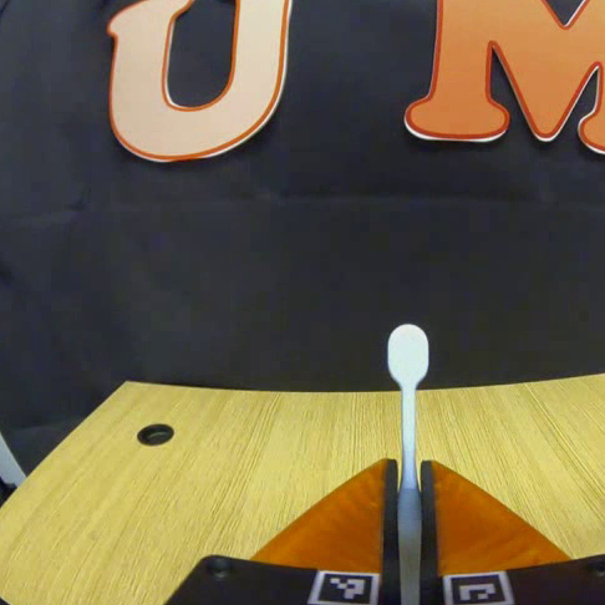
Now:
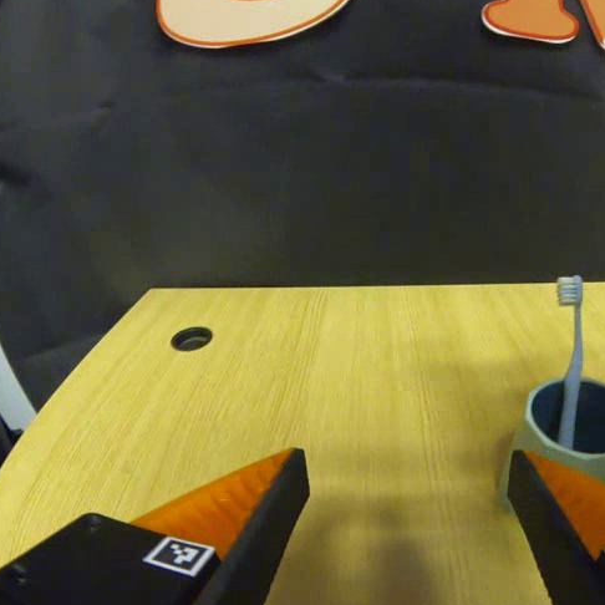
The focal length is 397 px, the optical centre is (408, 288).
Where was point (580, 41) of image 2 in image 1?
[512, 135]
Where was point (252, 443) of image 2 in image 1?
[193, 532]
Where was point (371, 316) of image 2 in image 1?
[316, 420]
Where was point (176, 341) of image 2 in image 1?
[142, 435]
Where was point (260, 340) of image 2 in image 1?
[215, 440]
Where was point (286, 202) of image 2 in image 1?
[236, 312]
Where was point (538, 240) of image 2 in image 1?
[483, 343]
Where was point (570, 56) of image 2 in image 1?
[502, 155]
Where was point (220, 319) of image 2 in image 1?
[183, 417]
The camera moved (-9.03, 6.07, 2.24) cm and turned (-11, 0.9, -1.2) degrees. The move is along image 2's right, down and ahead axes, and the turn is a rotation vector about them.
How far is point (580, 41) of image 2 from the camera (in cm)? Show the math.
Same point in image 1: (512, 135)
Lens distortion: too large to triangulate
Depth ≈ 38.9 cm
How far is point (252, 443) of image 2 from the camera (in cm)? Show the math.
Same point in image 1: (193, 532)
Lens distortion: too large to triangulate
Depth ≈ 31.1 cm
